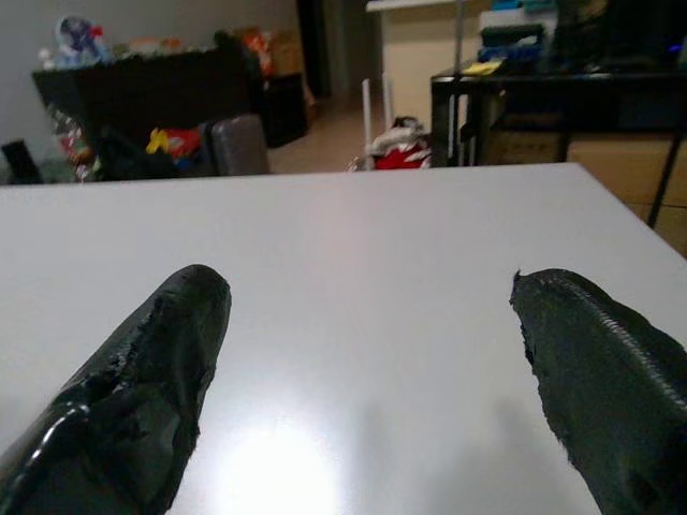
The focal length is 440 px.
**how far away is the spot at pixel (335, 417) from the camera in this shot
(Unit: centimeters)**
23.3 cm

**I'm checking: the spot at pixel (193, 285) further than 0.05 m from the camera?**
Yes

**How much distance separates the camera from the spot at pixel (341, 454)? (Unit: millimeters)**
214 mm

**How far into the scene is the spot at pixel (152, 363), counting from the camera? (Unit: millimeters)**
67 mm

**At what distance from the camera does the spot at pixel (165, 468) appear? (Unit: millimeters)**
69 mm

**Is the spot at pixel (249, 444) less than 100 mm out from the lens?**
No

